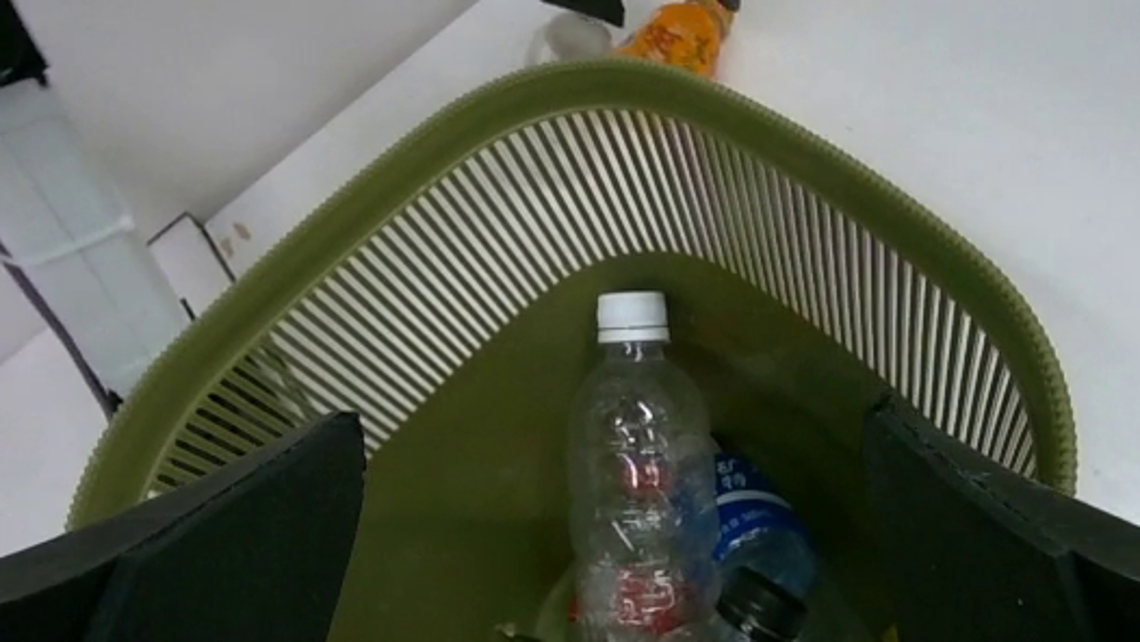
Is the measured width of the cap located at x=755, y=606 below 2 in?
Yes.
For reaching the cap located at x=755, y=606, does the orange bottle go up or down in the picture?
Down.
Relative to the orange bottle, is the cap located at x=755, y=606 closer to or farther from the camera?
Closer.
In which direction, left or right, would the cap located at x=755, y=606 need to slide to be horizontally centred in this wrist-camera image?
Left.
